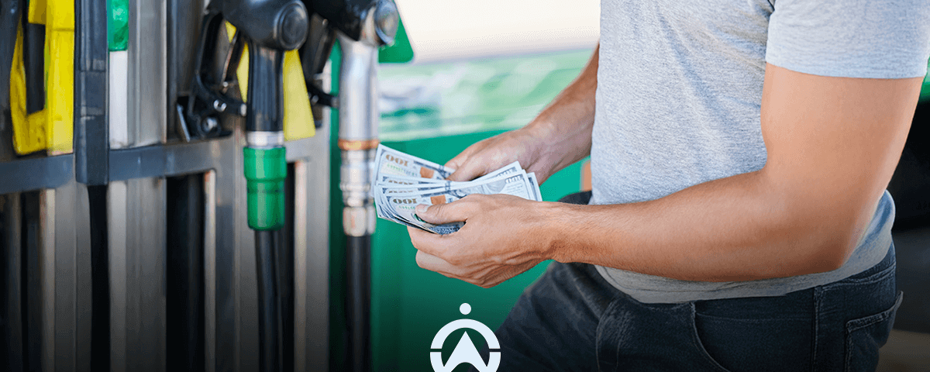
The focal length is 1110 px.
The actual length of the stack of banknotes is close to 170 millimeters.
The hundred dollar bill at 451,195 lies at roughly 1134 millimeters from the camera.
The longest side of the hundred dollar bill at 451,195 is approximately 147 millimeters.
